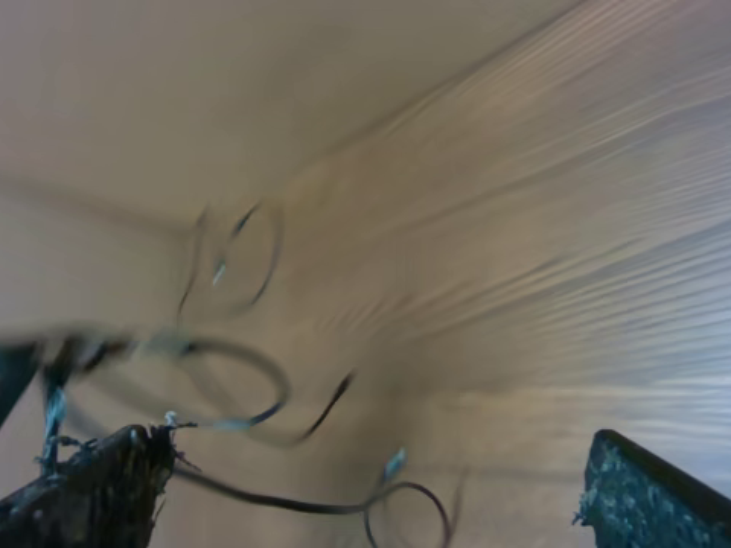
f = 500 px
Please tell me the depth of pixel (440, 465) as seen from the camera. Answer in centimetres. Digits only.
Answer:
52.6
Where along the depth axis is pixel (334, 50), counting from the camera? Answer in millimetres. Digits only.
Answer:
560
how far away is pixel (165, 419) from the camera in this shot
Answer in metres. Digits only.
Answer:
1.009
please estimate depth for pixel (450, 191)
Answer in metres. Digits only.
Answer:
0.578
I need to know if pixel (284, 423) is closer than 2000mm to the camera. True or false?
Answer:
true
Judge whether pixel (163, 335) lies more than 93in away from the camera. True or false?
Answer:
false
